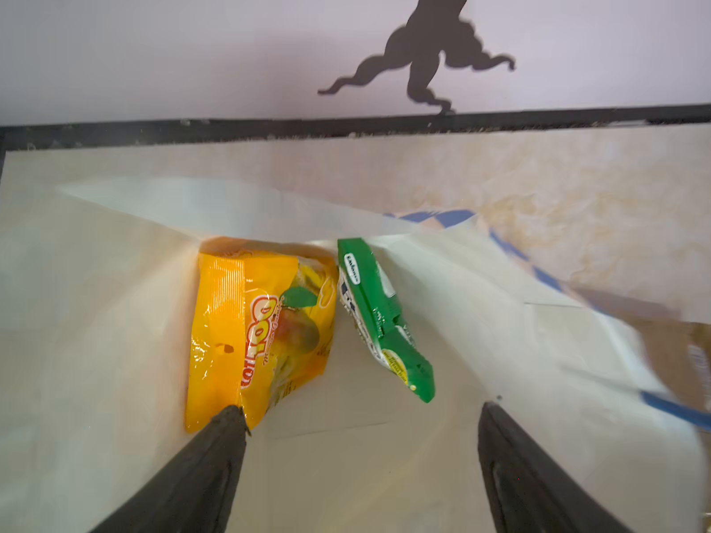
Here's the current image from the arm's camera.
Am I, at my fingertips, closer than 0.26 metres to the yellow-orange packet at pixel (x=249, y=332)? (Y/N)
Y
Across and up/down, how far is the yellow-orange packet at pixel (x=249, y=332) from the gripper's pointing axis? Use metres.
left by 0.08 metres, then down by 0.06 metres
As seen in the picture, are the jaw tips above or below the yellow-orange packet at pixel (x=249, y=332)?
below
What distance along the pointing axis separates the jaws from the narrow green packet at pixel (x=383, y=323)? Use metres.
0.12 metres
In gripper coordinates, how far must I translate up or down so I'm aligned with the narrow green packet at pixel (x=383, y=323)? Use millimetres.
down by 57 millimetres
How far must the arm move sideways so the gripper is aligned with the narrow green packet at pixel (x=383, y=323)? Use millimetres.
right by 21 millimetres
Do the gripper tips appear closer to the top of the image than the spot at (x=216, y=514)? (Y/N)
Y
